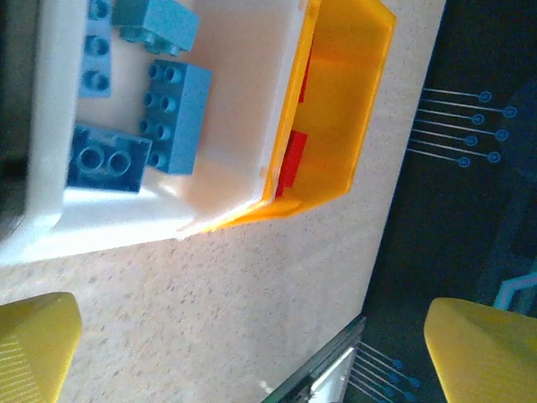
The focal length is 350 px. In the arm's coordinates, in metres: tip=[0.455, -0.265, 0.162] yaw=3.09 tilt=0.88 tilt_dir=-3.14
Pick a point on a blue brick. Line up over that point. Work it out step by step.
Blue brick: pixel (108, 160)
Going straight down, the gripper lands at: (33, 174)
Gap right in the image ≈ 0.029 m
Gap up in the image ≈ 0.005 m
Image right, in the arm's axes = (cos(yaw), sin(yaw)) = (cos(3.09), sin(3.09)) = (-0.999, 0.052)
Image up, in the arm's axes = (-sin(yaw), cos(yaw)) = (-0.052, -0.999)
Move = gap right × image right + gap up × image up = 0.029 × (-0.999, 0.052) + 0.005 × (-0.052, -0.999) = (-0.029, -0.003) m
New position = tip + move = (0.455, -0.265) + (-0.029, -0.003) = (0.426, -0.268) m
Length of the move = √((-0.029)² + (-0.003)²) = 0.029 m
Lined up before moving (within 0.02 m)? 0.029 ≥ 0.02, so no
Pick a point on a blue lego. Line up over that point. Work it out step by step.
Blue lego: pixel (149, 17)
Going straight down, the gripper lands at: (33, 174)
Gap right in the image ≈ 0.056 m
Gap up in the image ≈ 0.073 m
Image right, in the arm's axes = (cos(yaw), sin(yaw)) = (cos(3.09), sin(3.09)) = (-0.999, 0.052)
Image up, in the arm's axes = (-sin(yaw), cos(yaw)) = (-0.052, -0.999)
Move = gap right × image right + gap up × image up = 0.056 × (-0.999, 0.052) + 0.073 × (-0.052, -0.999) = (-0.060, -0.070) m
New position = tip + move = (0.455, -0.265) + (-0.060, -0.070) = (0.395, -0.335) m
Length of the move = √((-0.060)² + (-0.070)²) = 0.092 m
Lined up before moving (within 0.02 m)? 0.092 ≥ 0.02, so no
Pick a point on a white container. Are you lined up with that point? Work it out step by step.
White container: pixel (249, 8)
Going straight down, the gripper lands at: (33, 174)
Gap right in the image ≈ 0.107 m
Gap up in the image ≈ 0.077 m
Image right, in the arm's axes = (cos(yaw), sin(yaw)) = (cos(3.09), sin(3.09)) = (-0.999, 0.052)
Image up, in the arm's axes = (-sin(yaw), cos(yaw)) = (-0.052, -0.999)
Move = gap right × image right + gap up × image up = 0.107 × (-0.999, 0.052) + 0.077 × (-0.052, -0.999) = (-0.111, -0.071) m
New position = tip + move = (0.455, -0.265) + (-0.111, -0.071) = (0.344, -0.336) m
Length of the move = √((-0.111)² + (-0.071)²) = 0.132 m
Lined up (within 0.02 m)? 0.132 ≥ 0.02, so no
